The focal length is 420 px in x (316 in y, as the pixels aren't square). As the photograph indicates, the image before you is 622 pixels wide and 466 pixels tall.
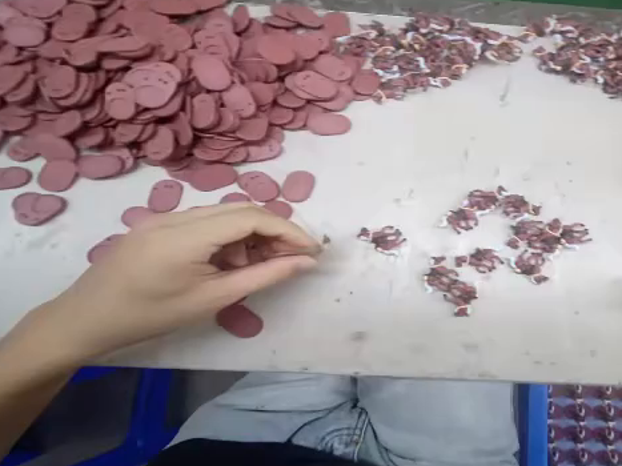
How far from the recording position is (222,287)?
0.27 m

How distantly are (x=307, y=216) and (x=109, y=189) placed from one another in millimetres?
157

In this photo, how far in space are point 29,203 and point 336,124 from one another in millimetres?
247

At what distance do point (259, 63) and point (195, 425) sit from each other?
1.452ft

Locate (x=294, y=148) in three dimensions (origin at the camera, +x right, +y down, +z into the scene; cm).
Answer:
(-1.0, -9.3, 36.2)

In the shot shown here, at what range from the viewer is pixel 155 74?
34.2cm

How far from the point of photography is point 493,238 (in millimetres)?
300

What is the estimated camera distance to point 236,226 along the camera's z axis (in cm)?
25.2

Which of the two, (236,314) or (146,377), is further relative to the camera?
(146,377)

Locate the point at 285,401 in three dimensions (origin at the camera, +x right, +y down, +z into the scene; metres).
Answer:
(-0.017, 0.216, 0.442)

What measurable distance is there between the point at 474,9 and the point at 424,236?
0.933 ft

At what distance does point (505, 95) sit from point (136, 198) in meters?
0.32

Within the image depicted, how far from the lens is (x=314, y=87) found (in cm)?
34.5

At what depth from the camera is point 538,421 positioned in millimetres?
385

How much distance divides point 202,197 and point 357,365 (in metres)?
0.21

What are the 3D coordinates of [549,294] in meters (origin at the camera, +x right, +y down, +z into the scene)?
(0.179, 0.064, 0.283)

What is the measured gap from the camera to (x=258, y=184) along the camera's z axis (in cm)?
35.7

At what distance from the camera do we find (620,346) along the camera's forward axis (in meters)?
0.26

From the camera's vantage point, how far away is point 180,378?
101.7 cm
